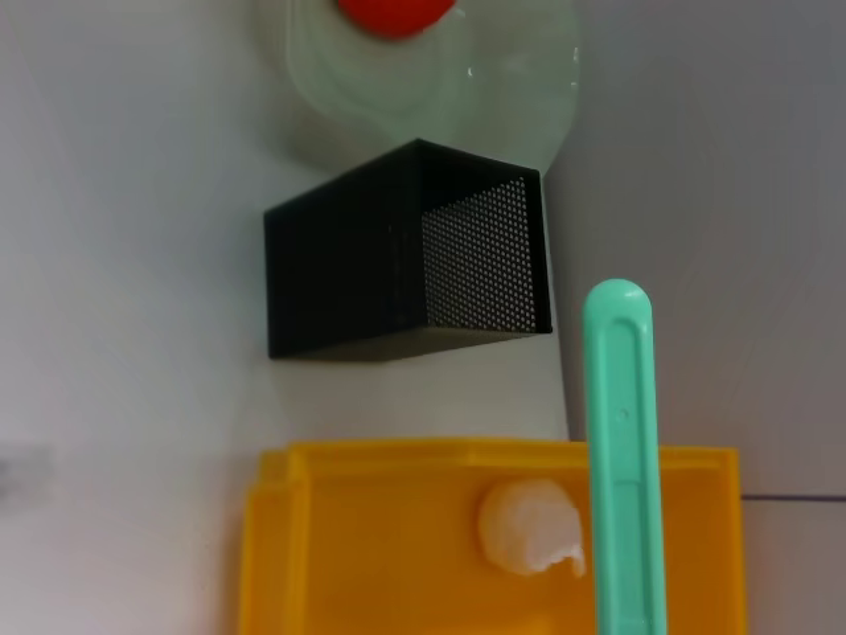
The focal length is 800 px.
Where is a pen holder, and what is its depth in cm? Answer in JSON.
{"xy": [411, 253], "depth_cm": 29.2}
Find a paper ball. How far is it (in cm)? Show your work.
Location: (532, 525)
Opposite edges: (477, 528), (582, 528)
Size in pixels = 582 - 477 = 105 px
Actual size ≈ 5.6 cm
Depth = focal length * actual size / size in pixels = 800 * 5.6 / 105 = 42.7 cm
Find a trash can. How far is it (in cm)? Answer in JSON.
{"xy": [398, 531], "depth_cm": 40.2}
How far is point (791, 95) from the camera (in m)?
0.409
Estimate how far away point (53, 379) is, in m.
0.307
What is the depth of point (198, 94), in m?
0.368
